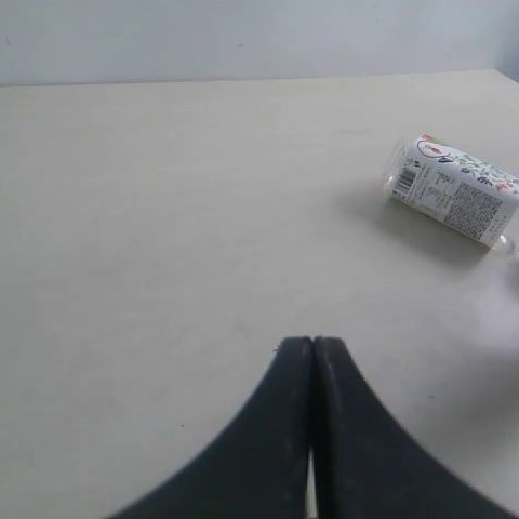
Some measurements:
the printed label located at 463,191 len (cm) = 10.7
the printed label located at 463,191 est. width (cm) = 6.5
